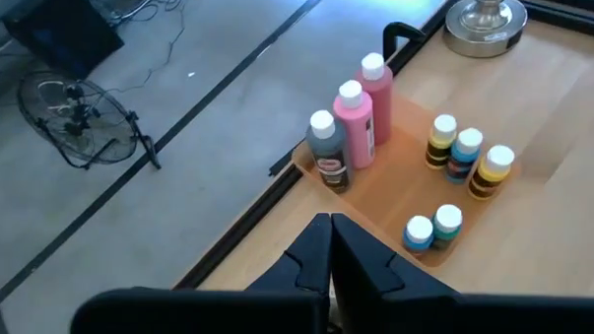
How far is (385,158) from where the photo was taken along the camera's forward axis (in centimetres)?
51.2

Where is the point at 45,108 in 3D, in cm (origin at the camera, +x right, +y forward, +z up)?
(-117.4, 148.4, 27.2)

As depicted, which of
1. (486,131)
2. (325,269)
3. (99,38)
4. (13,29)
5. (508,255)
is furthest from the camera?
(99,38)

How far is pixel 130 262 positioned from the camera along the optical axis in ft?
4.923

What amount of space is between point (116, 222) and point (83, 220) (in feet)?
0.732

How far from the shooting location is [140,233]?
61.69 inches

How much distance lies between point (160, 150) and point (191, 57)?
0.719 metres

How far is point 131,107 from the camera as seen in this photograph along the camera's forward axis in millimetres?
2036

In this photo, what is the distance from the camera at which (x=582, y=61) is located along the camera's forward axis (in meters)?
0.511

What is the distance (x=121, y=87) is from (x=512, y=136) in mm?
2318

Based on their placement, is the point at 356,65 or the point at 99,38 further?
the point at 99,38

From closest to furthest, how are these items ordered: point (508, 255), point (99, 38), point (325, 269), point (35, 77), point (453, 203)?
point (325, 269)
point (508, 255)
point (453, 203)
point (35, 77)
point (99, 38)

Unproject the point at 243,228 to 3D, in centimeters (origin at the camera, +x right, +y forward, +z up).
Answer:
(-8.3, 50.0, -9.6)

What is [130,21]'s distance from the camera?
2531mm

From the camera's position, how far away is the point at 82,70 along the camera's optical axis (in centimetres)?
228.0

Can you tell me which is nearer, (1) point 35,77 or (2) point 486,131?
(2) point 486,131

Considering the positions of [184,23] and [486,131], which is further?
[184,23]

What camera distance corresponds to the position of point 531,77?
0.519 metres

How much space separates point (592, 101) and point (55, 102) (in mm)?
1888

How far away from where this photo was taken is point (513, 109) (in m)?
0.499

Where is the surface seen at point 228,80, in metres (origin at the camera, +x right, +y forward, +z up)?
(-0.417, 1.937, 0.524)

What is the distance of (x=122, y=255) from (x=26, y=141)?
1.294 metres

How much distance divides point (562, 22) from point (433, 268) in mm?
489
